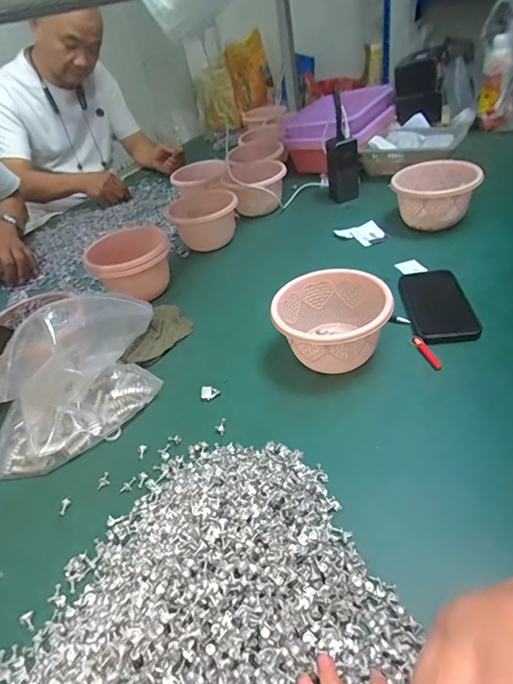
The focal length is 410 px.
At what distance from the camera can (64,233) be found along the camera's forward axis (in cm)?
104.5

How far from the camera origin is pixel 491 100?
1038 millimetres

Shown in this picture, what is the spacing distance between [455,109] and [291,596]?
122.6 centimetres

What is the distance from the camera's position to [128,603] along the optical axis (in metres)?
0.327

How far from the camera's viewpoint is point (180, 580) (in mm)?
331

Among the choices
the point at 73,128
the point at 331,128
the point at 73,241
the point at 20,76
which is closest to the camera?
the point at 331,128

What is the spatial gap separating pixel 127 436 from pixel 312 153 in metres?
0.858

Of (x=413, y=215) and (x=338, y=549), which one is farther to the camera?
(x=413, y=215)

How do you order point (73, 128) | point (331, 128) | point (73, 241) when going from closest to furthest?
point (331, 128) < point (73, 241) < point (73, 128)

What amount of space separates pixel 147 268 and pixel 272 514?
0.484 meters

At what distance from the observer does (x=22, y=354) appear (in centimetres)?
48.6

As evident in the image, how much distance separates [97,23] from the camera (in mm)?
1061

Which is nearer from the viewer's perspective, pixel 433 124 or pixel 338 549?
pixel 338 549

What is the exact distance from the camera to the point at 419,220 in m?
0.772

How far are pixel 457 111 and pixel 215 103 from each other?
1.831 meters

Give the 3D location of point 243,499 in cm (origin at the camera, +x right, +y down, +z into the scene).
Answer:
(-1.2, 14.1, 37.0)

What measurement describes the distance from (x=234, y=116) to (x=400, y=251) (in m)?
2.223

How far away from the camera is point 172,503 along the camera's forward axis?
411mm

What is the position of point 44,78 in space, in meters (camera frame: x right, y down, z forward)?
(-0.609, -0.756, 1.190)

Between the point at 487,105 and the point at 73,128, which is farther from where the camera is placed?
the point at 73,128

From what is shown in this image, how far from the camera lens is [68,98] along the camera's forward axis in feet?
4.082

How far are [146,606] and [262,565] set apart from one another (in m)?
0.095

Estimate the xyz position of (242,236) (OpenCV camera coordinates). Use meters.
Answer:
(-0.031, -0.231, 0.905)
